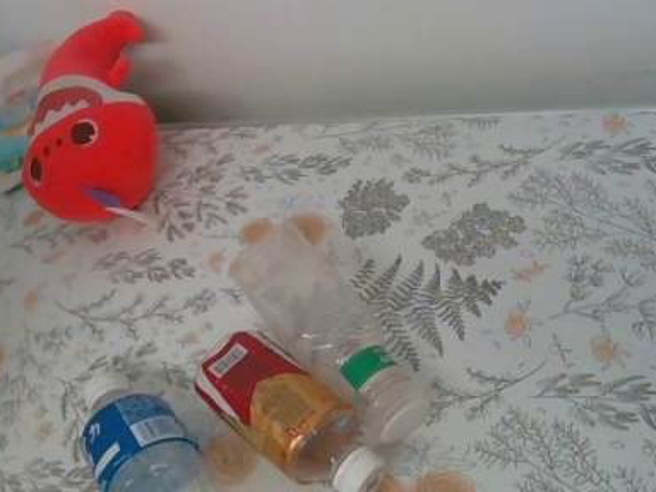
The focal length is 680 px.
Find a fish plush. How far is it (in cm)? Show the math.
Position in the image: (89, 165)
Opposite edges: (37, 106), (156, 123)
Apparent size = sqrt((156 - 37)**2 + (123 - 106)**2) = 120 px
Real size ~ 10.3 cm
Depth = focal length * real size / apparent size = 680 * 10.3 / 120 = 58.4 cm
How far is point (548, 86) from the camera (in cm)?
58.7
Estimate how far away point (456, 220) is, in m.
0.513
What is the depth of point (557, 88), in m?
0.587
